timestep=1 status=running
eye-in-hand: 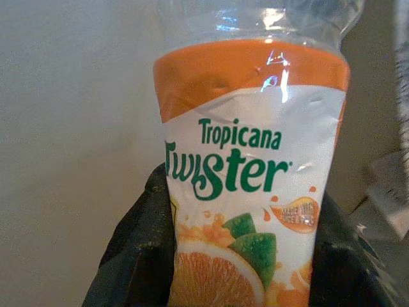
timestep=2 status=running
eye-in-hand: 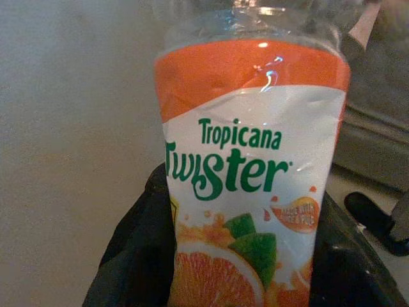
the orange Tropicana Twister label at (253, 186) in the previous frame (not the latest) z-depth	6.1 cm.
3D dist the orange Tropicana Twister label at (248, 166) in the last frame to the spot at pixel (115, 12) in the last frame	21.4 cm.
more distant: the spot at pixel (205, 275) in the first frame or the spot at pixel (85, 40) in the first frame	The spot at pixel (85, 40) in the first frame.
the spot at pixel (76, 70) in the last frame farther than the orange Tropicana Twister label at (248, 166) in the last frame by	14.6 cm.
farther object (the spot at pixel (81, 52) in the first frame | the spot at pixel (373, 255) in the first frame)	The spot at pixel (81, 52) in the first frame.
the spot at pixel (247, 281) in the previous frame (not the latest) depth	5.9 cm.
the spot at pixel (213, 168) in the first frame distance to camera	6.3 cm.
